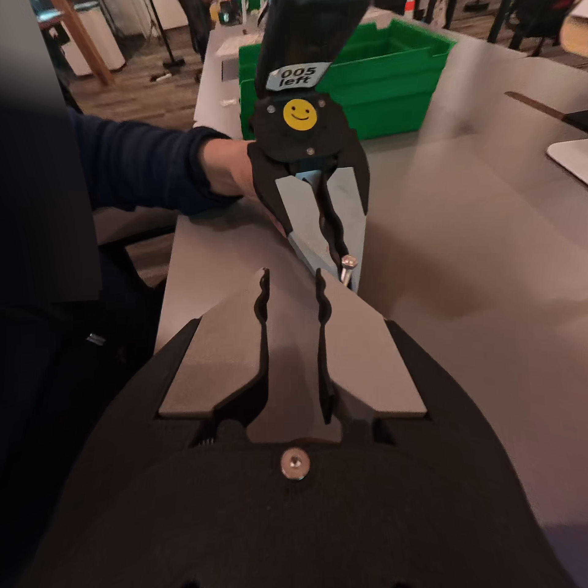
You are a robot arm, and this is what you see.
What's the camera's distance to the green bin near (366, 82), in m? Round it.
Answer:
0.33 meters
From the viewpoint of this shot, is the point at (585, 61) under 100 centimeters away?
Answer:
No
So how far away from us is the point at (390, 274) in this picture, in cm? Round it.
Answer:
24 centimeters
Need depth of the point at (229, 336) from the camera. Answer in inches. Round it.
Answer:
3 inches
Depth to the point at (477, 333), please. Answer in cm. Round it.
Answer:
20 centimeters
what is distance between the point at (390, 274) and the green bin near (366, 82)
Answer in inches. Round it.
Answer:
11 inches
